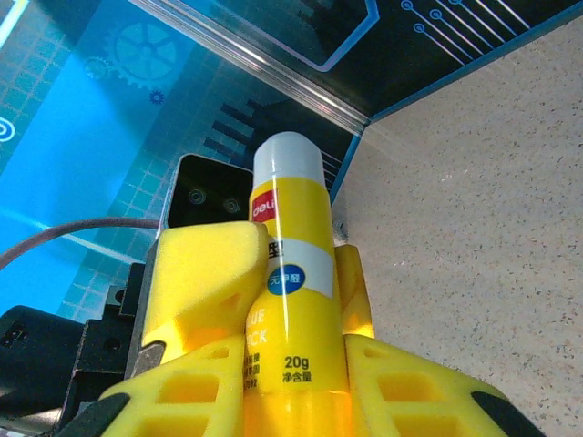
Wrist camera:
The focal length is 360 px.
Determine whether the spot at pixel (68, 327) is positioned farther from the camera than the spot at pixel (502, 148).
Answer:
no
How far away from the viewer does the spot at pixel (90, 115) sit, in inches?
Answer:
27.3
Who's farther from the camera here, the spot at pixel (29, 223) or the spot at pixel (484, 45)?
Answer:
spot at pixel (29, 223)
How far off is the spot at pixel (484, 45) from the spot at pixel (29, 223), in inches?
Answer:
32.3
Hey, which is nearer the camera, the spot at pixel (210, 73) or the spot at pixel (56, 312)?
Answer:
spot at pixel (56, 312)
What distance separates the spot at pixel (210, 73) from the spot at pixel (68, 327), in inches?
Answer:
27.3
